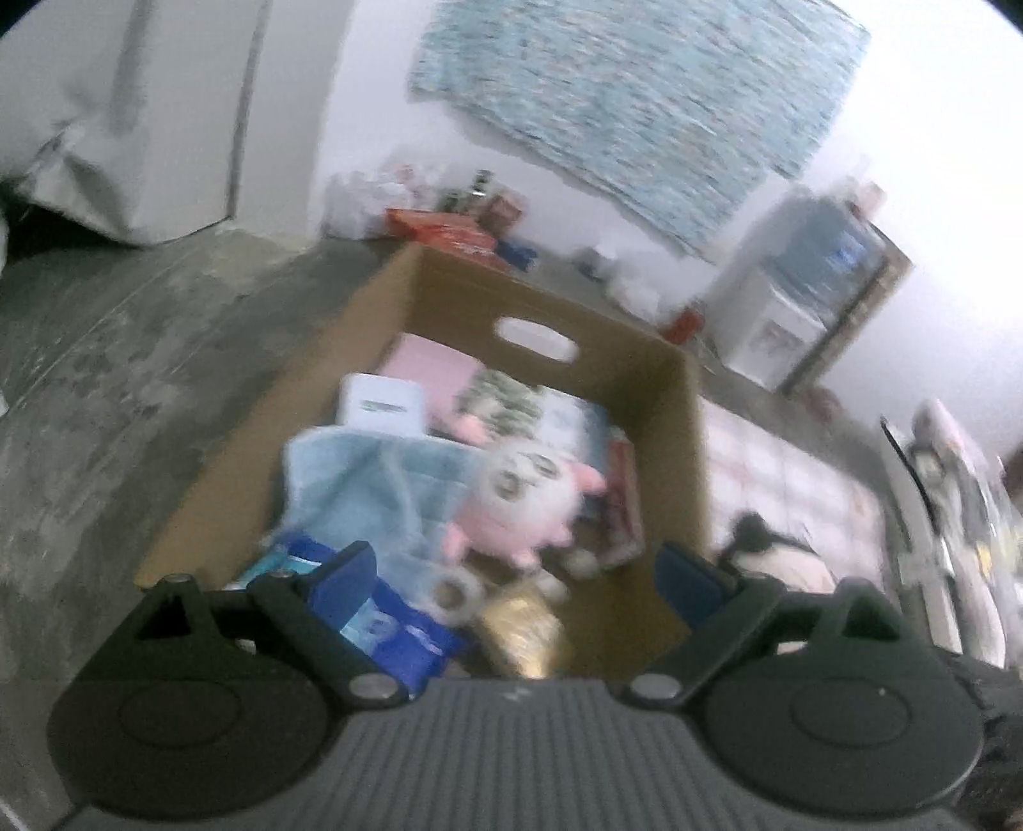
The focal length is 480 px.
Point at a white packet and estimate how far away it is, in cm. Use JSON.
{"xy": [380, 406], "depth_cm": 33.6}
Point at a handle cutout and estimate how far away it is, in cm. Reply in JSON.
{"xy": [537, 339], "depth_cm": 45.6}
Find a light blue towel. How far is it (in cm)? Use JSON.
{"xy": [377, 486], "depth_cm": 30.3}
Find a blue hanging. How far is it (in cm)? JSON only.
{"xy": [639, 102], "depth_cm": 125.5}
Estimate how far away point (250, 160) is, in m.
1.027
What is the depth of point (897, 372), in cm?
161.2
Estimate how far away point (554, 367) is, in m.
0.471
